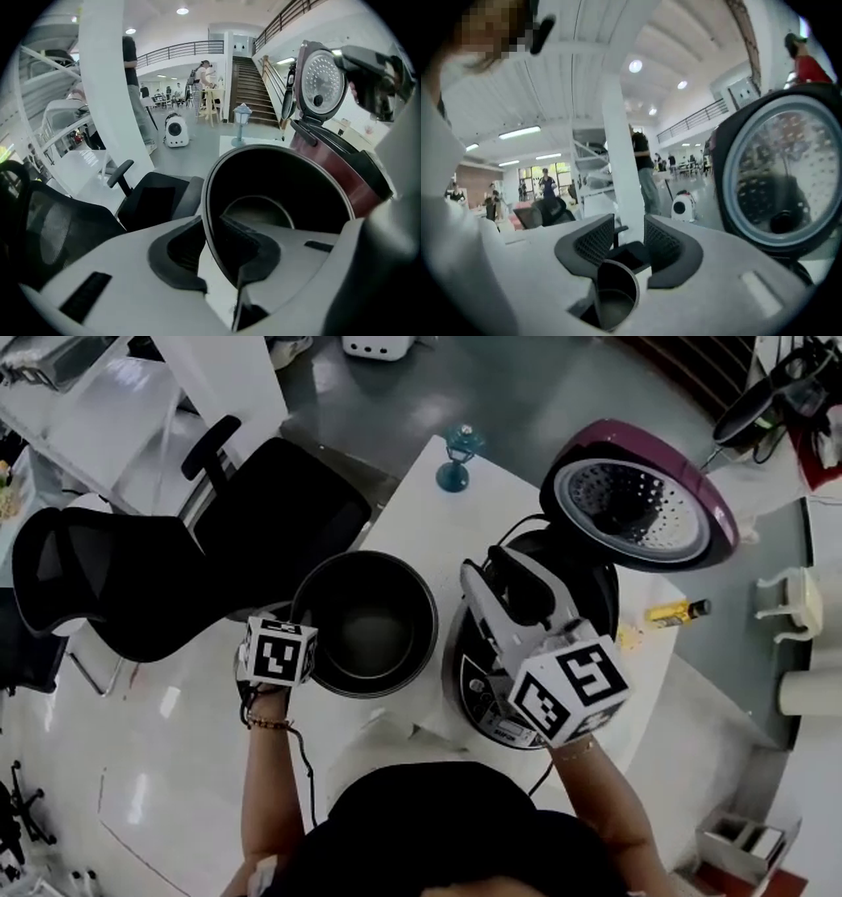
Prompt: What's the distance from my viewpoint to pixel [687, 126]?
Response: 5.12 m.

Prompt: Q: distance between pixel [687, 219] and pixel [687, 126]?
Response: 5.64 m.

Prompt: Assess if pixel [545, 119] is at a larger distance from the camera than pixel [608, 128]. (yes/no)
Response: Yes.

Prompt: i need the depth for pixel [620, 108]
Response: 1.18 m.

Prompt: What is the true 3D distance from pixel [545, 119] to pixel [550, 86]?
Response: 1.19 m.

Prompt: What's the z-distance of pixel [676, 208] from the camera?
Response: 1.26 m.

